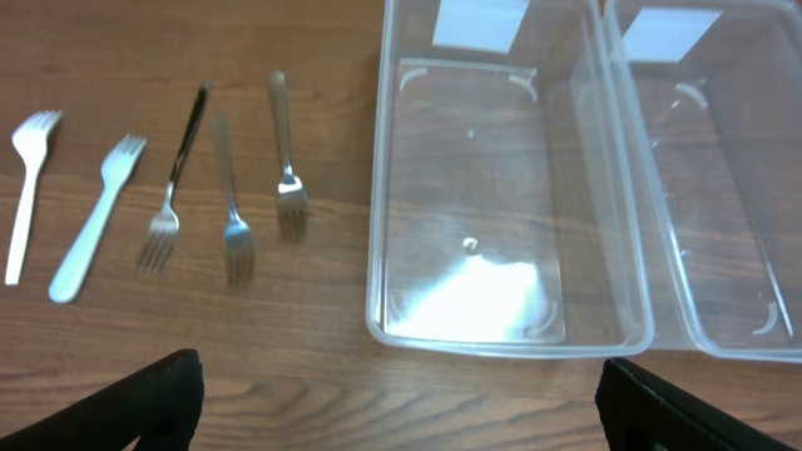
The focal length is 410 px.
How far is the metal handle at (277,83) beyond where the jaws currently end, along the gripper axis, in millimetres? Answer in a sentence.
The along-axis distance from the fingertips to the metal handle at (277,83) works out to 368mm.
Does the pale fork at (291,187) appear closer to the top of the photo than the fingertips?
Yes.
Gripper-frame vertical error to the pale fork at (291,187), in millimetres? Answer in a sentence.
The TCP, moving up or down in the gripper's own frame to center on the pale fork at (291,187), needs to go 60mm down.
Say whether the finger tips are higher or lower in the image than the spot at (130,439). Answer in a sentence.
In the image, the finger tips appear higher than the spot at (130,439).
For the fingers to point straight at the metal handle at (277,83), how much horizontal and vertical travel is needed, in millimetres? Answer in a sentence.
Before approaching the metal handle at (277,83), the arm must first move 129mm to the left and 21mm up.
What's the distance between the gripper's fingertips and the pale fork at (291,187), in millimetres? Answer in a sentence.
From the fingertips, the distance to the pale fork at (291,187) comes to 305mm.
